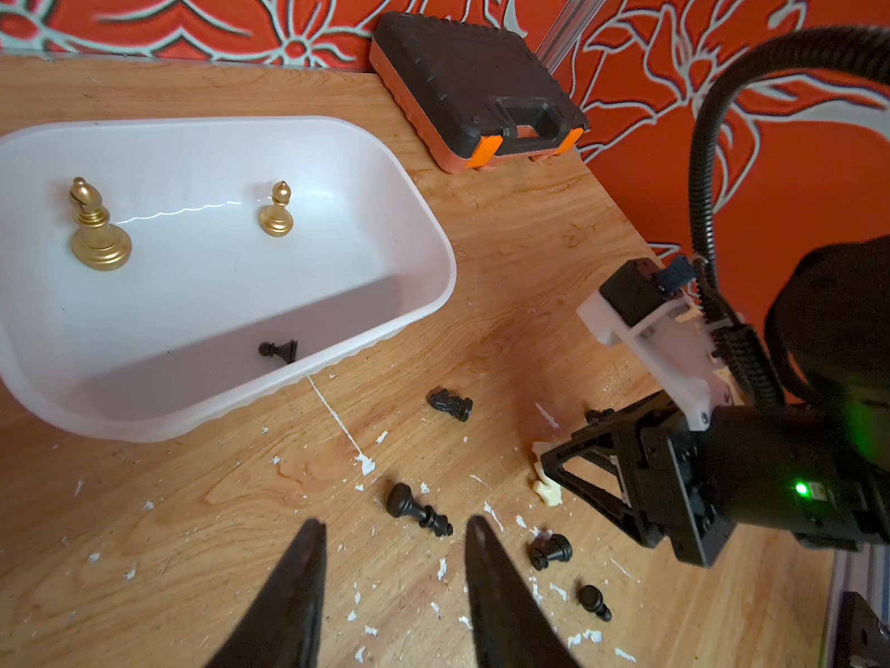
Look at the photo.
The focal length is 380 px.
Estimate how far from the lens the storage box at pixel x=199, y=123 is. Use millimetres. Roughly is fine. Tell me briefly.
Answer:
228 millimeters.
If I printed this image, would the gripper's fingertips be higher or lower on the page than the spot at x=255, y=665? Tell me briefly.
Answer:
In the image, the gripper's fingertips appear higher than the spot at x=255, y=665.
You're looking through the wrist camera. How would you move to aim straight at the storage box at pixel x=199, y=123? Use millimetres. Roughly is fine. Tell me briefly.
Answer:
118 millimeters left and 86 millimeters up in the tool frame.
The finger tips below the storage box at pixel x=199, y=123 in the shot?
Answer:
Yes.
